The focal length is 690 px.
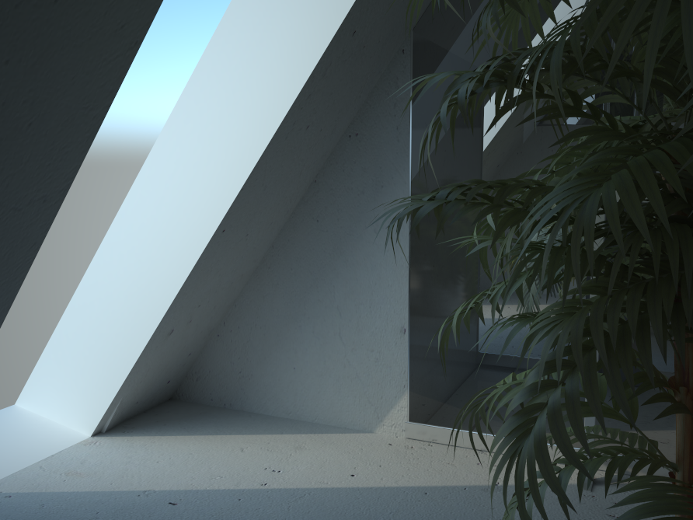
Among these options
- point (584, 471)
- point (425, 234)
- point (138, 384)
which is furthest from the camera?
point (138, 384)

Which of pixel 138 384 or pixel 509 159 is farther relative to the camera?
pixel 138 384

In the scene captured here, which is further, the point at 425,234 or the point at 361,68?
the point at 425,234

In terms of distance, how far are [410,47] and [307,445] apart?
1.36 meters

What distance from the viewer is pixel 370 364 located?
7.91ft

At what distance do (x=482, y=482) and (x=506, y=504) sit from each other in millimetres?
1367

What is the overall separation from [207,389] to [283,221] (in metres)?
0.77

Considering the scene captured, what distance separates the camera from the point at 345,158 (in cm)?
236

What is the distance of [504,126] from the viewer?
2.12m

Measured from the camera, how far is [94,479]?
207 cm

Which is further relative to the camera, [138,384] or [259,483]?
[138,384]

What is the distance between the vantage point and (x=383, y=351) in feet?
7.82

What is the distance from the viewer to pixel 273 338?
256 centimetres

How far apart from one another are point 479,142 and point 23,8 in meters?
1.43

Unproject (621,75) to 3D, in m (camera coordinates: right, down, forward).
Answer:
(0.34, -0.23, 0.84)

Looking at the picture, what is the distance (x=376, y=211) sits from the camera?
233 cm

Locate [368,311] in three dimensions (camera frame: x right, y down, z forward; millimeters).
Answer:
(77, 178, 2388)

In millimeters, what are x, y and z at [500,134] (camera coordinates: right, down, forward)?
(476, -388, 2130)

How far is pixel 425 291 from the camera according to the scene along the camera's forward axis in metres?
2.29

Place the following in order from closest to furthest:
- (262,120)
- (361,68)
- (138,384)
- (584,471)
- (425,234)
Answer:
(584,471) < (262,120) < (361,68) < (425,234) < (138,384)

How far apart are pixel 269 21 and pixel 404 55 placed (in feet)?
1.65

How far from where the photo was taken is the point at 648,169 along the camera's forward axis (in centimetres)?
64

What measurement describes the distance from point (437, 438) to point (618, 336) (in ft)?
5.46
